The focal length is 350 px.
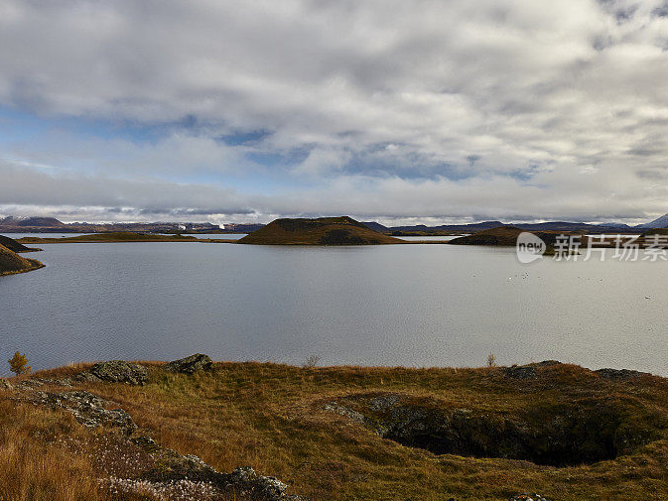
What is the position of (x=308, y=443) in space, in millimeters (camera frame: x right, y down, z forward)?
(-1433, 10980, 19904)

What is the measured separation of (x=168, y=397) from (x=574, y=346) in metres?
51.7

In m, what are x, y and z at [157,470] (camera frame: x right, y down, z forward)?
(-5.75, 7.21, 11.57)

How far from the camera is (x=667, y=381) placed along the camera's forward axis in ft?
86.3

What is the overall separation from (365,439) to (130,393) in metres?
18.1

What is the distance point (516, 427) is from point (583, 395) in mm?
6694

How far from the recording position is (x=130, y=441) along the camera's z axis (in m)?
13.8

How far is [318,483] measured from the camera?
52.0ft

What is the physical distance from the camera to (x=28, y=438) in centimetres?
1095

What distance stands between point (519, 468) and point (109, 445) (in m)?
18.6

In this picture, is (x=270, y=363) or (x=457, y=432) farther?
(x=270, y=363)

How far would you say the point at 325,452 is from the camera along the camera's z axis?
18934 millimetres

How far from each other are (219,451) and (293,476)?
3.70 metres

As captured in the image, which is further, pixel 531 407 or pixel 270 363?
pixel 270 363

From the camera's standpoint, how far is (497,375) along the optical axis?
32114mm

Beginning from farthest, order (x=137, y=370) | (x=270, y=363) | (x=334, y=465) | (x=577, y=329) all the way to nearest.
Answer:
(x=577, y=329) → (x=270, y=363) → (x=137, y=370) → (x=334, y=465)

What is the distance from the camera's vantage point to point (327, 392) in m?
30.9

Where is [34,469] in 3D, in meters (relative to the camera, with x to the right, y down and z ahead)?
(-6.70, 4.92, 7.99)

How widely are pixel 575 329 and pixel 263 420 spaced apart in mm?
55346

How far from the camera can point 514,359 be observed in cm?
4431

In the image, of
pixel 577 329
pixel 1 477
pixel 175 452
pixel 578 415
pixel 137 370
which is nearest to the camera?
pixel 1 477

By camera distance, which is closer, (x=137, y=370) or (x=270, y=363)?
(x=137, y=370)

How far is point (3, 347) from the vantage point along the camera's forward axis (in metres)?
45.9
